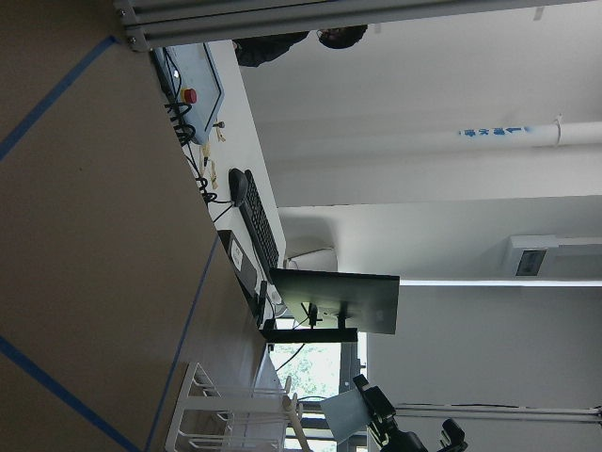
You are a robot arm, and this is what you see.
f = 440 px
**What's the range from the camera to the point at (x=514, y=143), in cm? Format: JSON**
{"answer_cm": 240.5}

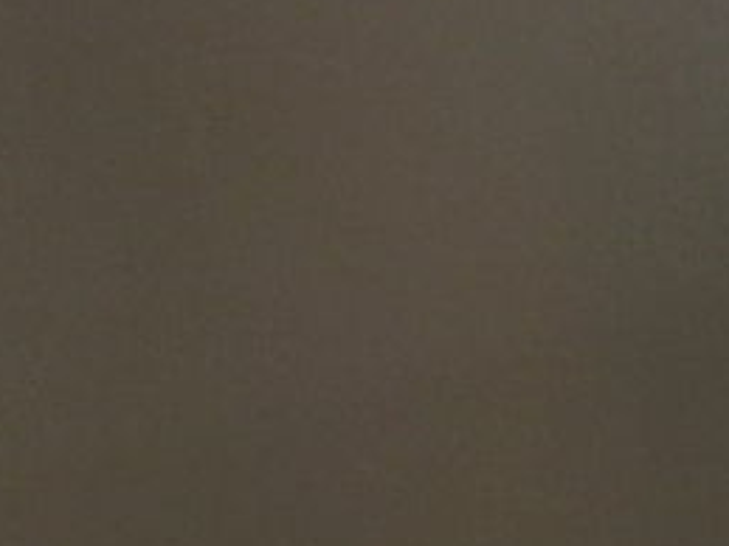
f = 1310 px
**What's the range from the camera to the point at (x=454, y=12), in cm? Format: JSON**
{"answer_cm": 39.7}

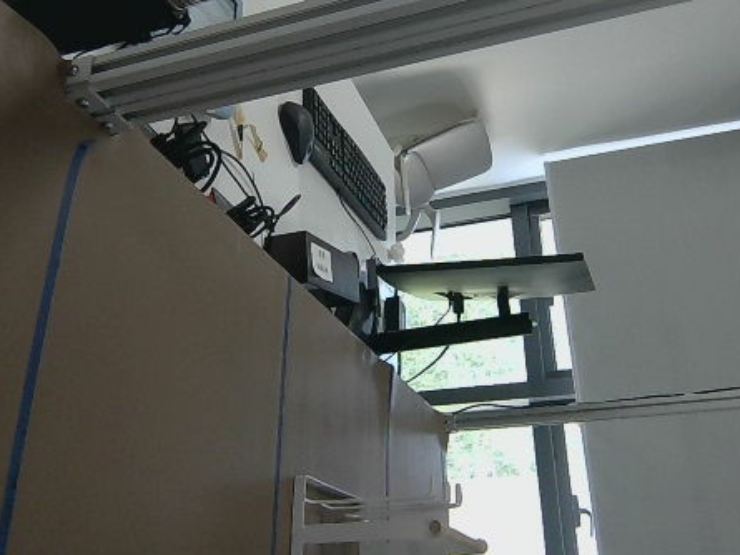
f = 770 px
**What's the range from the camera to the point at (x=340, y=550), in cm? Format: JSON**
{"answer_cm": 99.9}

